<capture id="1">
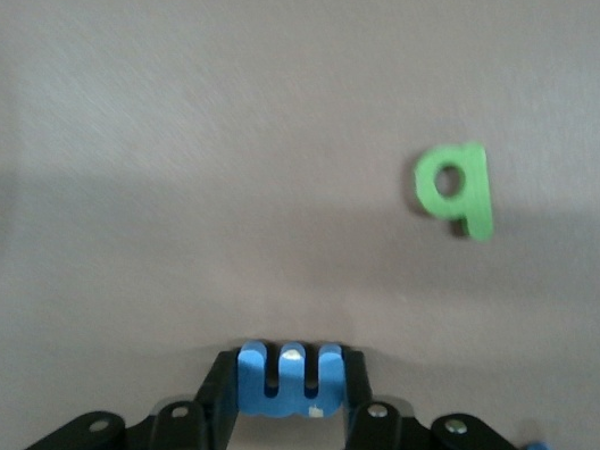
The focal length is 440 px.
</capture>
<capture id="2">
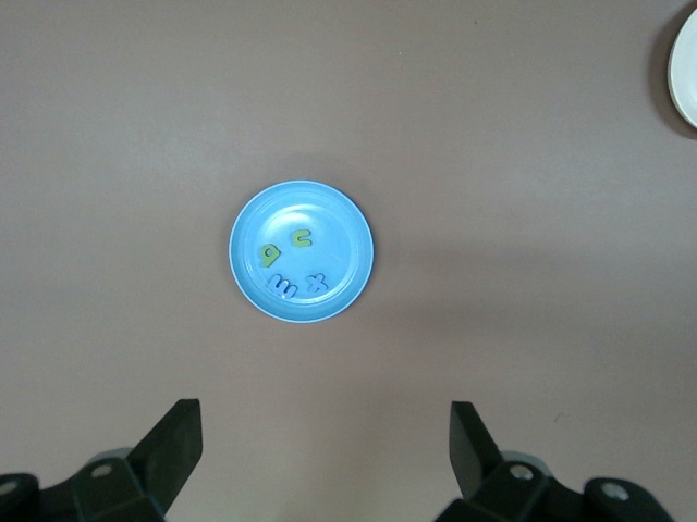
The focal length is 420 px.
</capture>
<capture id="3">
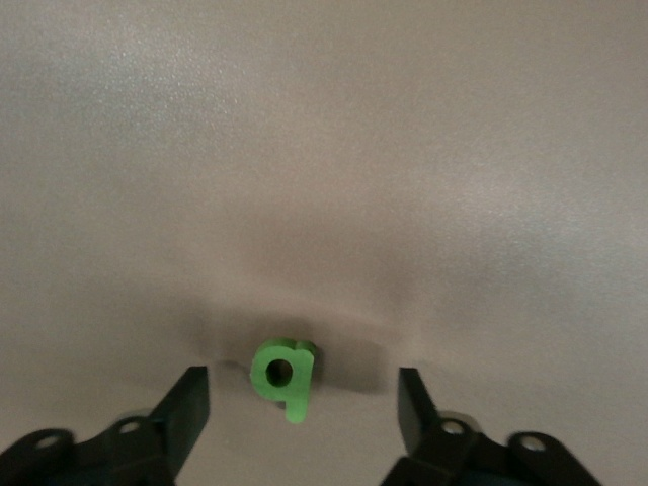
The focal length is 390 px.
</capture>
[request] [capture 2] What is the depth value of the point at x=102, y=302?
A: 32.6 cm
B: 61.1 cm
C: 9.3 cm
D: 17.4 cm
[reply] B
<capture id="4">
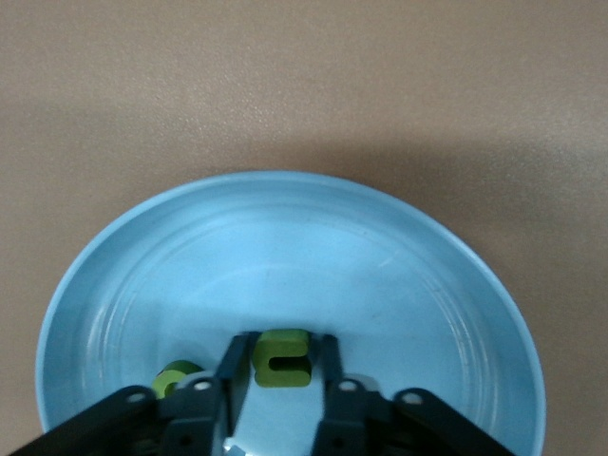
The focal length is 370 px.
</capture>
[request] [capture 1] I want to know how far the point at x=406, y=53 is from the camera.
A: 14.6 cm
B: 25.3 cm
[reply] A
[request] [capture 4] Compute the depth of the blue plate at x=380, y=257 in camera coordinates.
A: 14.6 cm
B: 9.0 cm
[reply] A
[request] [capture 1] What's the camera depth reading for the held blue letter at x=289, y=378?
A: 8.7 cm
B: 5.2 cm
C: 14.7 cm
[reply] C
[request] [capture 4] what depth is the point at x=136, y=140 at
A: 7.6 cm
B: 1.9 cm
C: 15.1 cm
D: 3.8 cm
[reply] C
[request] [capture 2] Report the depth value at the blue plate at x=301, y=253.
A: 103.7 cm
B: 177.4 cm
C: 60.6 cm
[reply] C
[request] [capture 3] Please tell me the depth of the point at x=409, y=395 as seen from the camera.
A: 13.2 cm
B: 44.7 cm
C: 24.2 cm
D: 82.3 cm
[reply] A
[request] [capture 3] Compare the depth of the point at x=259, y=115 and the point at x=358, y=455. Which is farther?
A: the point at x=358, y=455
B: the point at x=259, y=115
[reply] A
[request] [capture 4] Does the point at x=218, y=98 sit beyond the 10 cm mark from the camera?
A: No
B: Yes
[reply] B
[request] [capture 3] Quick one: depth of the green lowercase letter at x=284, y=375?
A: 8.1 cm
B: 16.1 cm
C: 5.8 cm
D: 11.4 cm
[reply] B
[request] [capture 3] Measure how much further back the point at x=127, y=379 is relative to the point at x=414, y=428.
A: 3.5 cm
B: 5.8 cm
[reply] A
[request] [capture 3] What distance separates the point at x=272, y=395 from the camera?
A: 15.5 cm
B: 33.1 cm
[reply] A
